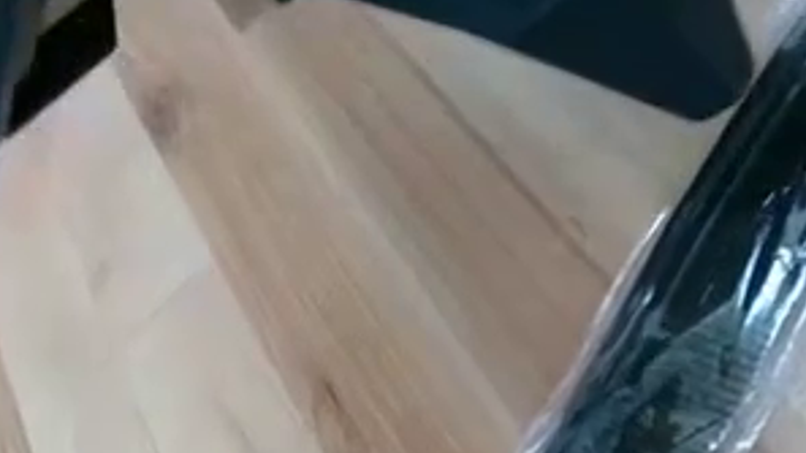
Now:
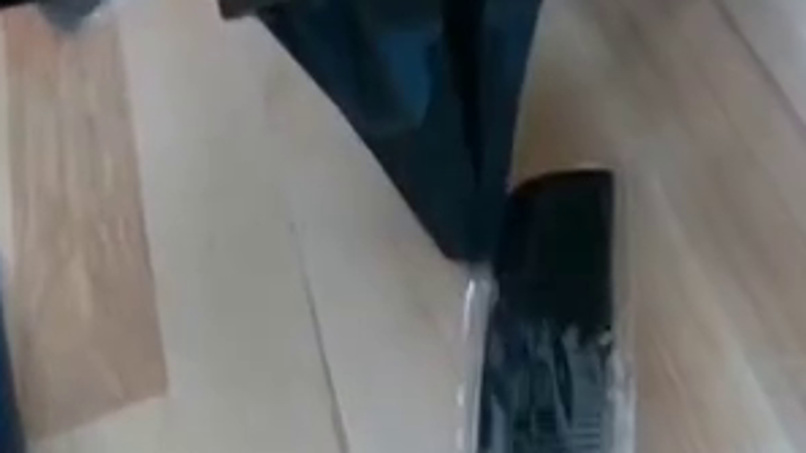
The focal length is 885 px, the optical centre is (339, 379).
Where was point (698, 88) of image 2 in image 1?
[426, 172]
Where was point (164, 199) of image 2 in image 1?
[36, 410]
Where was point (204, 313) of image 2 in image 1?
out of view
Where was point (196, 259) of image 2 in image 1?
out of view
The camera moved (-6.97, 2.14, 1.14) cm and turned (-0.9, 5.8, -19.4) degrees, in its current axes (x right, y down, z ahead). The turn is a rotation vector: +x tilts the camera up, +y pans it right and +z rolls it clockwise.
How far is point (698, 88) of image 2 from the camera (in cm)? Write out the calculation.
Match in image 1: (426, 172)
Lens distortion: small
Corrected for the turn = (426, 172) rotated by (0.9, -5.8, 19.4) degrees = (404, 185)
Parallax in x = 404 - 698 = -294 px
Pixels from centre = 404 - 339 = 65 px
Depth = (focal length × move right - pixels from centre × move ahead) / parallax = (885 × (-6.97) - 65 × 1.14) / (-294) = (-6168.45 - 74.1) / (-294) = -6242.55 / (-294) = 21.2 cm
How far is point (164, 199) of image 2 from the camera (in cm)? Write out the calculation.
Match in image 1: (36, 410)
Lens distortion: small
Corrected for the turn = (36, 410) rotated by (0.9, -5.8, 19.4) degrees = (-57, 275)
Parallax in x = -57 - 164 = -221 px
Pixels from centre = -57 - 339 = -396 px
Depth = (focal length × move right - pixels from centre × move ahead) / parallax = (885 × (-6.97) - (-396) × 1.14) / (-221) = (-6168.45 - (-451.44)) / (-221) = -5717.01 / (-221) = 25.9 cm
